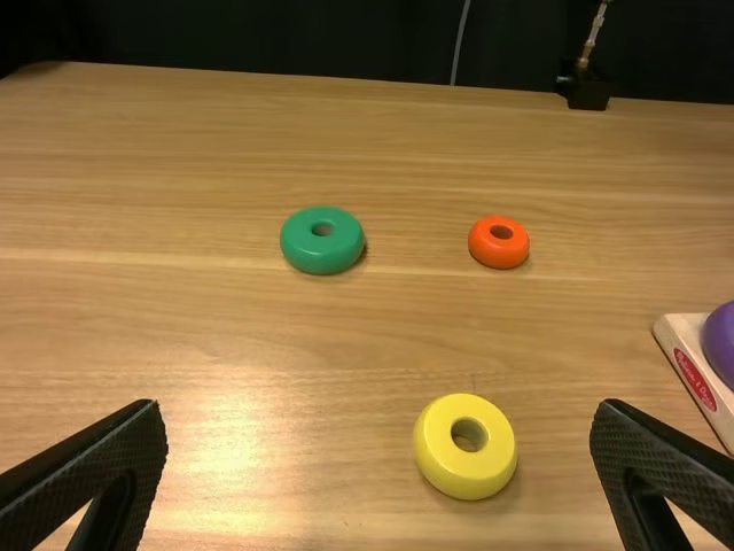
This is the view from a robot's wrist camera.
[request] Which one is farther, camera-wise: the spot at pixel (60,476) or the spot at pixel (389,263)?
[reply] the spot at pixel (389,263)
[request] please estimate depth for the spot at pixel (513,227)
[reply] 0.324 m
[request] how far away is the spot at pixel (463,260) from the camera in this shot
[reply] 0.325 m
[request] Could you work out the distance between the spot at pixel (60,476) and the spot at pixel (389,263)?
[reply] 0.265 m
